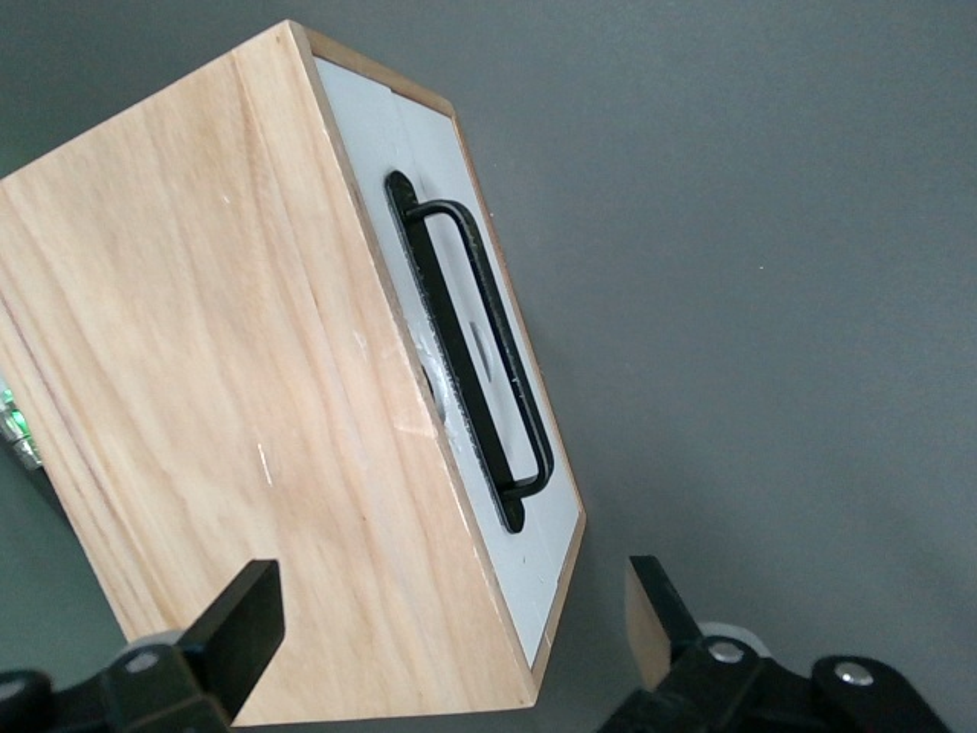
- What's the left-right separation from the fingertips to the black handle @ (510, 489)?
- Right by 20 millimeters.
- How far does the arm still need to advance before the fingertips are even with the black handle?
- 163 millimeters.
